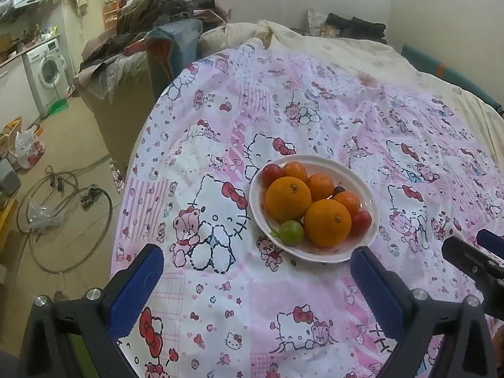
(1) How far from the red tomato at x=361, y=221 is the white plate at x=341, y=175? Roughly is fine. Answer in a sentence.
Solution: The 3D distance between the white plate at x=341, y=175 and the red tomato at x=361, y=221 comes to 0.11 m.
(2) what's the real distance the pink cartoon-print bedsheet at x=237, y=320 to the green tomato at x=291, y=234
Roughly is fine. Answer in a sentence.
Solution: The segment joining the pink cartoon-print bedsheet at x=237, y=320 and the green tomato at x=291, y=234 has a length of 0.12 m.
(3) I need to know which is nearer the camera, the pink cartoon-print bedsheet at x=237, y=320 or the red tomato at x=361, y=221. Answer in a sentence.
Solution: The pink cartoon-print bedsheet at x=237, y=320 and the red tomato at x=361, y=221 differ in depth, and the closer of them is the pink cartoon-print bedsheet.
